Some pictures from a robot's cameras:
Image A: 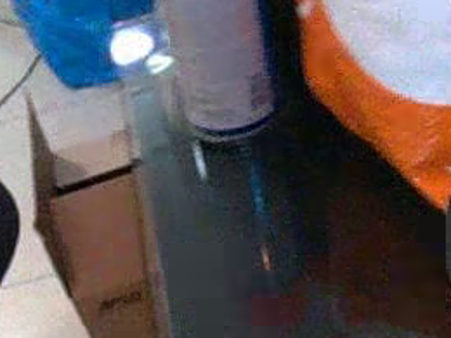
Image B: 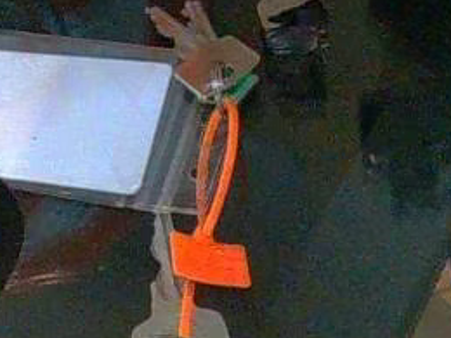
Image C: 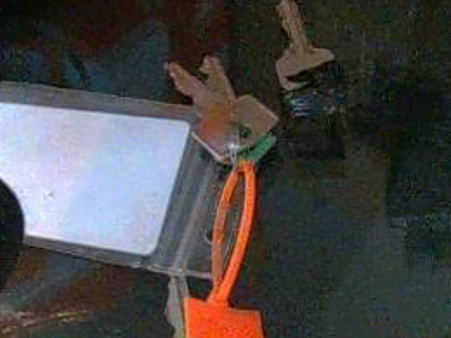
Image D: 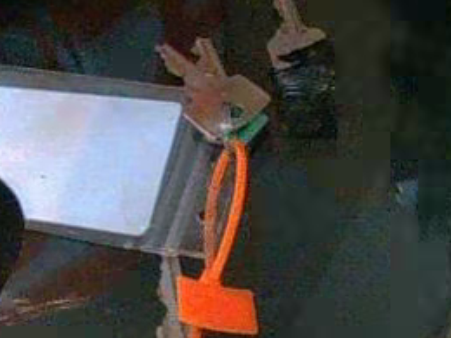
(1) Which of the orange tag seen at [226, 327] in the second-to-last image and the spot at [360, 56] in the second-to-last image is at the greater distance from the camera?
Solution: the spot at [360, 56] in the second-to-last image
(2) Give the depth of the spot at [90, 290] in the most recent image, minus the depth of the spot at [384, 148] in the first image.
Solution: -119 mm
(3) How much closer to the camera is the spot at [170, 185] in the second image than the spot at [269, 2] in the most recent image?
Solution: 43 mm
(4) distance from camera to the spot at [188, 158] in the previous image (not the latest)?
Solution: 240 mm
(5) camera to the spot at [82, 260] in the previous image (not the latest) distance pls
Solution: 231 mm
